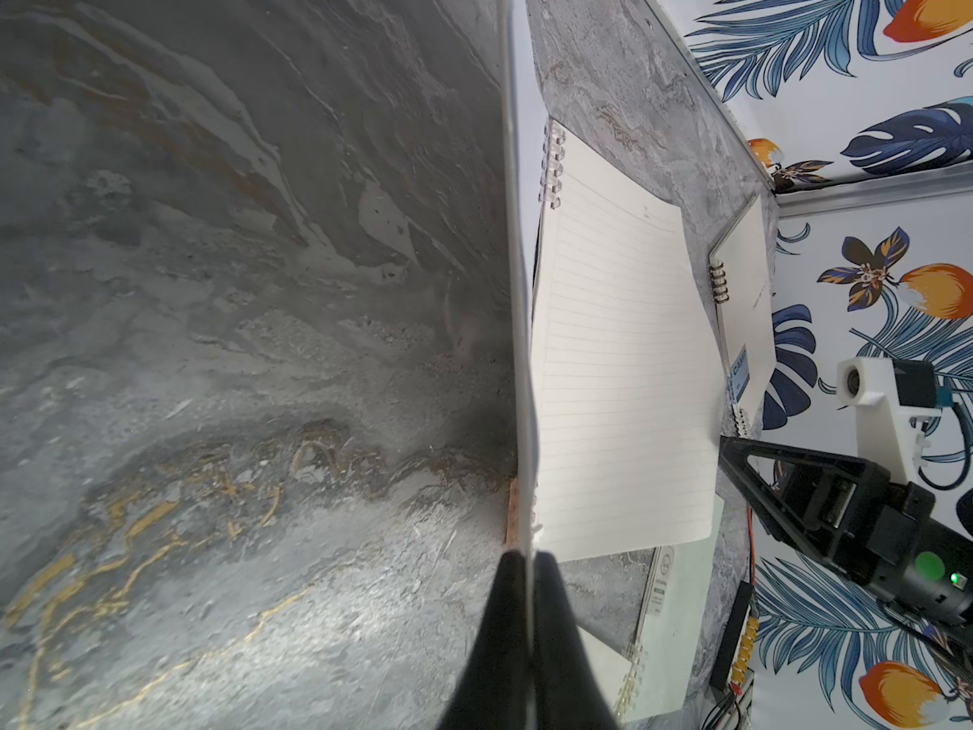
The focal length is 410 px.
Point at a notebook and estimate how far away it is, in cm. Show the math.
Position in the image: (741, 280)
Edge pixels: (734, 221), (754, 419)
Apparent size = √((754 - 734)² + (419 - 221)²) = 199 px
Physical size ≈ 27.3 cm
Depth = focal length × physical size / apparent size = 410 × 27.3 / 199 = 56.2 cm
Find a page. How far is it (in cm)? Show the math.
Position in the image: (627, 363)
Edge pixels: (622, 174), (632, 549)
Apparent size = √((632 - 622)² + (549 - 174)²) = 375 px
Physical size ≈ 29.8 cm
Depth = focal length × physical size / apparent size = 410 × 29.8 / 375 = 32.6 cm
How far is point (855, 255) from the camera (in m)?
0.645
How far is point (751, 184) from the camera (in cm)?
55.3
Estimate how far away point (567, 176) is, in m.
0.272
